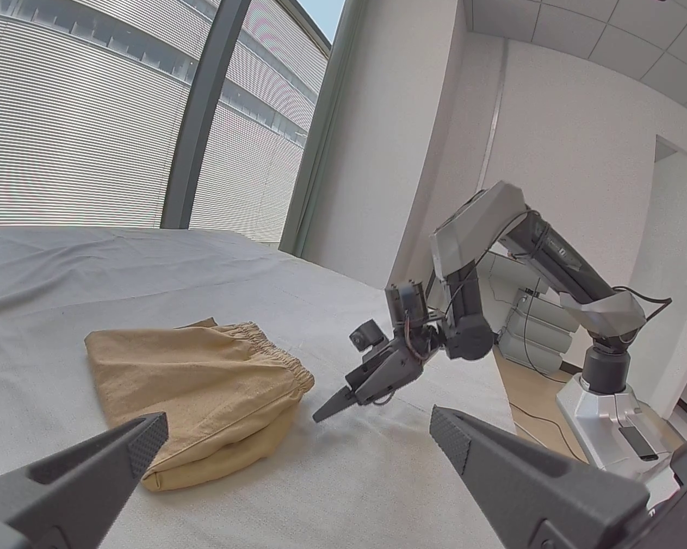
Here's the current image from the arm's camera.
Depth reading at the surface at x=189, y=293 (cm)? Don't use digits.
Fifty-nine centimetres
If you measured from the camera, would the surface at x=365, y=288 or the surface at x=271, y=475 be closer?
The surface at x=271, y=475
Work out how far the surface at x=365, y=288 is from the surface at x=327, y=436. Give it in cm. Don't use digits.
Ninety centimetres
How far does the camera sit from the surface at x=299, y=170 (cm)? Don't use digits.
Two hundred one centimetres
